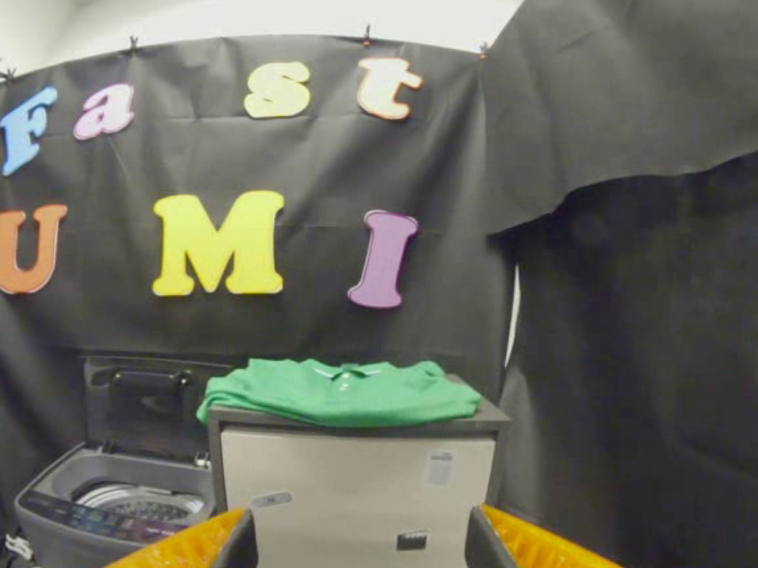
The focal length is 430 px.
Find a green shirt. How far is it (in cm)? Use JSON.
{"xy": [342, 390], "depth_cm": 57.8}
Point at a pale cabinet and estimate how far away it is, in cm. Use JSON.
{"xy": [357, 556], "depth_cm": 54.2}
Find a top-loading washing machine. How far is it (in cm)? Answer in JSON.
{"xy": [112, 515], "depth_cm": 57.6}
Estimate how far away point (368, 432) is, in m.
0.518
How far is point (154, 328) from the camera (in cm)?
107.3
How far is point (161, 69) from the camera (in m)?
0.947
